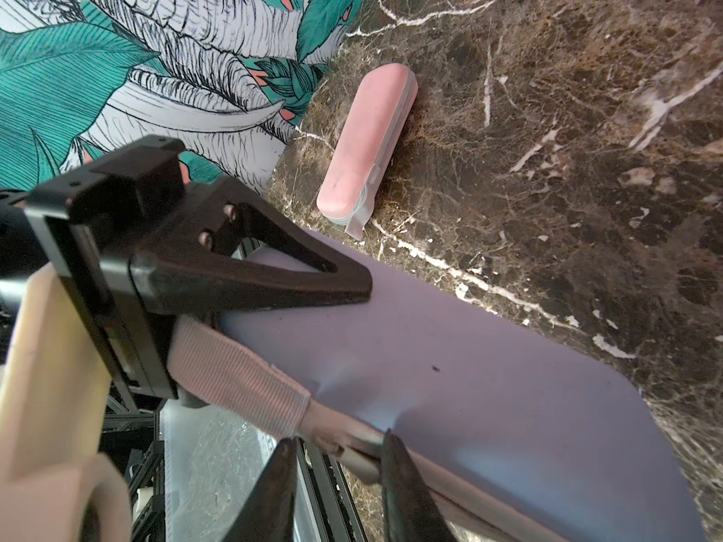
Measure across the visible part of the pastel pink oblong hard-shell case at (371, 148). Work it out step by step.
Physical span ≈ 6.7 cm
Edges: (339, 136), (391, 156)
Span in the image = √((391 - 339)² + (156 - 136)²) = 56 px
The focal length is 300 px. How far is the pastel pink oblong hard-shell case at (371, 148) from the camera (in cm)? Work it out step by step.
Distance = focal length × physical span / span in the image = 300 × 6.7 / 56 = 35.9 cm
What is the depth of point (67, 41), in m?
0.425
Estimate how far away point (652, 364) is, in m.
0.171
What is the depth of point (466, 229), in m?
0.273
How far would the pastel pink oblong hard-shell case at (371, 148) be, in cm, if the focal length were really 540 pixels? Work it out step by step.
Distance = focal length × physical span / span in the image = 540 × 6.7 / 56 = 64.6 cm
